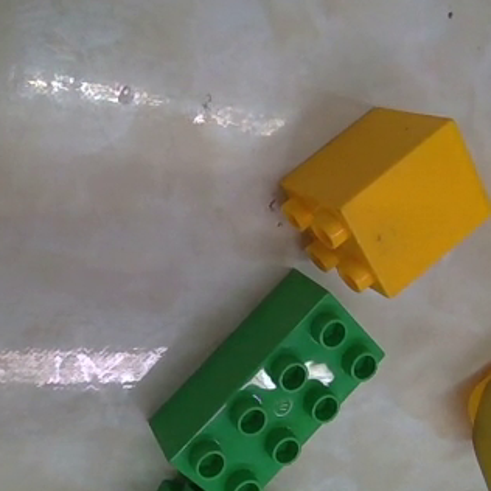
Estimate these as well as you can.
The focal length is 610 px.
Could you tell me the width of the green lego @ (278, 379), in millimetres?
The green lego @ (278, 379): about 36 millimetres.
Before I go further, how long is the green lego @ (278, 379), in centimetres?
Approximately 6.2 centimetres.
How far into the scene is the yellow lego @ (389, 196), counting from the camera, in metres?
Approximately 0.152 metres.
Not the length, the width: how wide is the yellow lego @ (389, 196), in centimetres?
Roughly 5.0 centimetres.
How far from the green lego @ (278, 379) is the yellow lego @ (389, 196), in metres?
Somewhere around 0.056 metres.
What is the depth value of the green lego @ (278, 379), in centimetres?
That's 16.3 centimetres.
